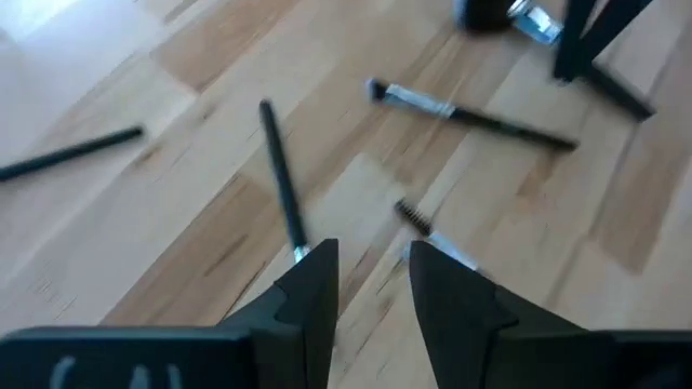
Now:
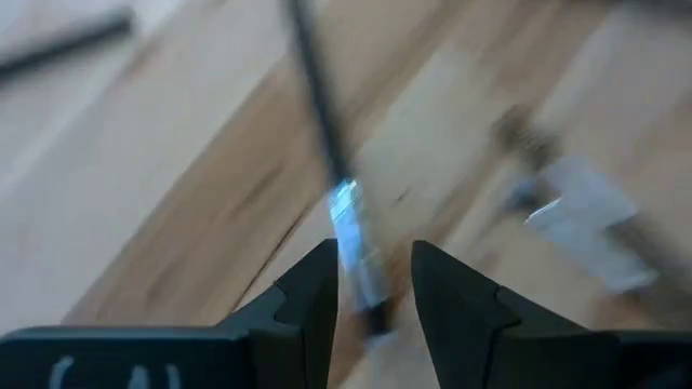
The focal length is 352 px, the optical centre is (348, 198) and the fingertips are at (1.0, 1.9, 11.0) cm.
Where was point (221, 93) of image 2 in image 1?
[206, 181]
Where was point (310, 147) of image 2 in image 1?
[269, 220]
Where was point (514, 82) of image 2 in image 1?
[406, 179]
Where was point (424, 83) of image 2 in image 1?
[349, 177]
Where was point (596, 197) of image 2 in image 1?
[457, 257]
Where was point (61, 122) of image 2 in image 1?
[84, 200]
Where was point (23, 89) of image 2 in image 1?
[58, 176]
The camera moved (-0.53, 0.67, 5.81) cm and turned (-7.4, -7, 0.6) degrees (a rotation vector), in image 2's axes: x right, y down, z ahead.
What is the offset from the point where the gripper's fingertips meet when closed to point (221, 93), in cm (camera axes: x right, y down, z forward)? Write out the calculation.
In image 1: (206, 181)
Lens distortion: small
Corrected for the turn = (206, 181) rotated by (7.4, 7, -0.6) degrees = (252, 138)
Disparity in y = 138 − 93 = 45 px
Pixels from centre = 138 − 198 = -60 px
Depth = (focal length × move down − pixels from centre × move ahead) / disparity = (352 × 0.67 − (-60) × 5.81) / 45 = (235.84 − (-348.6)) / 45 = 584.44 / 45 = 13.0 cm
Right of the camera = (x − centre x) × depth / focal length = (221 − 348) × 13.0 / 352 = -4.7 cm
Down from the camera = (y − centre y) × depth / focal length = (93 − 198) × 13.0 / 352 = -3.9 cm
Offset = (right, down, depth) − fingertips = (-4.7, -3.9, 13.0) − (1.0, 1.9, 11.0) = (-5.7, -5.8, 2.0) cm
Between the fingers? no
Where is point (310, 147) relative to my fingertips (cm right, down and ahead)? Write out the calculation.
In image 1: (269, 220)
Lens distortion: small
Corrected for the turn = (269, 220) rotated by (7.4, 7, -0.6) degrees = (313, 175)
Disparity in y = 175 − 147 = 28 px
Pixels from centre = 175 − 198 = -23 px
Depth = (focal length × move down − pixels from centre × move ahead) / disparity = (352 × 0.67 − (-23) × 5.81) / 28 = (235.84 − (-133.63)) / 28 = 369.47 / 28 = 13.2 cm
Right of the camera = (x − centre x) × depth / focal length = (310 − 348) × 13.2 / 352 = -1.4 cm
Down from the camera = (y − centre y) × depth / focal length = (147 − 198) × 13.2 / 352 = -1.9 cm
Offset = (right, down, depth) − fingertips = (-1.4, -1.9, 13.2) − (1.0, 1.9, 11.0) = (-2.4, -3.8, 2.2) cm
Between the fingers? no
